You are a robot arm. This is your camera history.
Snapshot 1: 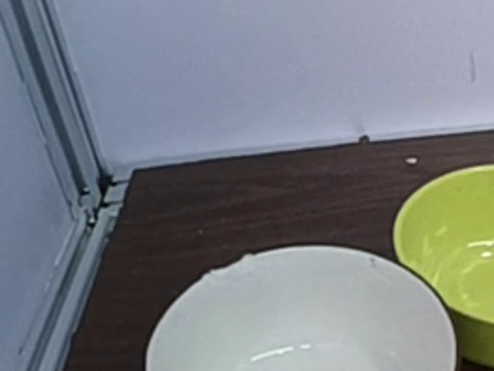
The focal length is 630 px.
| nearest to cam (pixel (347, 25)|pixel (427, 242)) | pixel (427, 242) |
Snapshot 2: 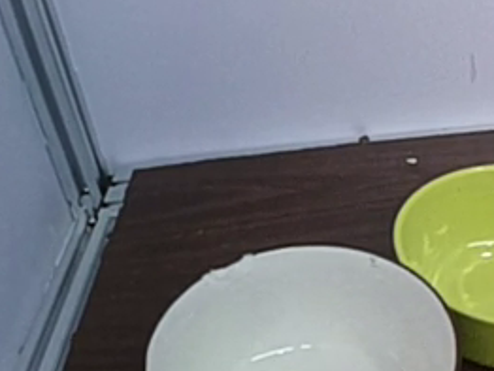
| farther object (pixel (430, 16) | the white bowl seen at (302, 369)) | pixel (430, 16) |
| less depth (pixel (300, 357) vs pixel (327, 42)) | pixel (300, 357) |
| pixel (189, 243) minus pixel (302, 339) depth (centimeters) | 12.7 |
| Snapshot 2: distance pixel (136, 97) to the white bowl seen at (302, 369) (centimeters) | 29.5 |
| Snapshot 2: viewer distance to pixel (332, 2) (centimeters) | 44.0 |
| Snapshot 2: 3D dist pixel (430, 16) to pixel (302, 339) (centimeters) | 28.1 |
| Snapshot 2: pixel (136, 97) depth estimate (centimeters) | 48.7 |
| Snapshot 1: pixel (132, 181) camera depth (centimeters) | 47.0 |
